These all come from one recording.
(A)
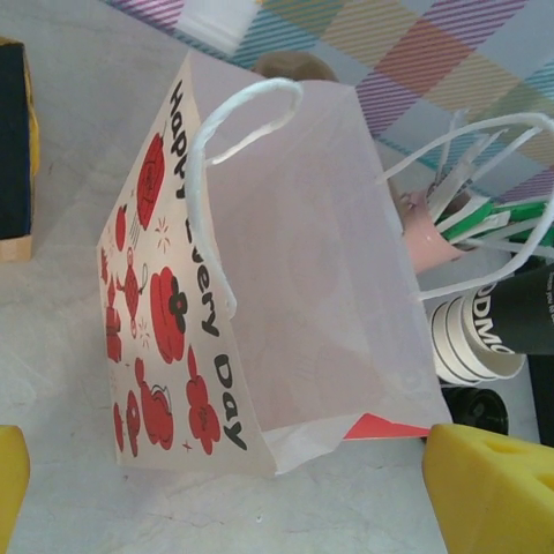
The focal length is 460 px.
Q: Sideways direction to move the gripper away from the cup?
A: left
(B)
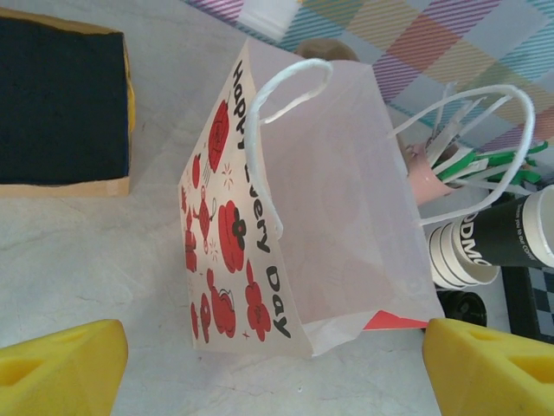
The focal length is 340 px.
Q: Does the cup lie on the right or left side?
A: right
